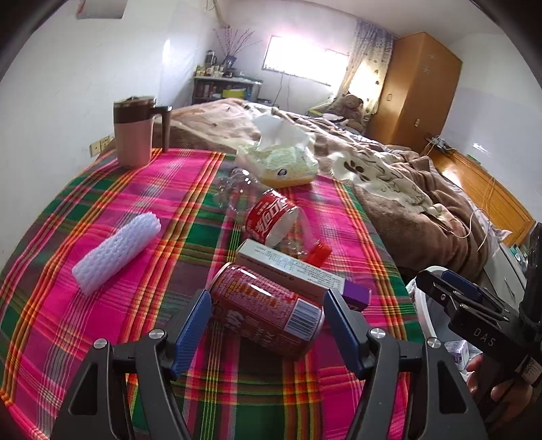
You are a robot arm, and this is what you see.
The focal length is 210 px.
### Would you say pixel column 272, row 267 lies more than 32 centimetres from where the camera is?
no

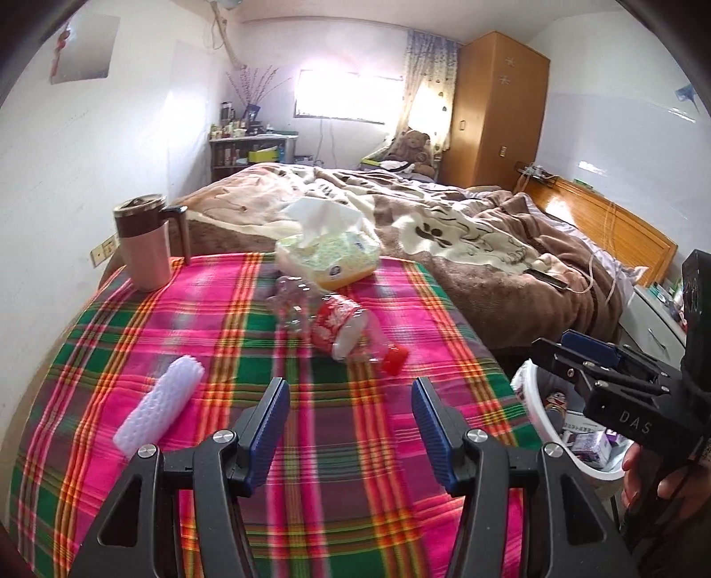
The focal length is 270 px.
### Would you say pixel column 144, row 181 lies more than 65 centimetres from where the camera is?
yes

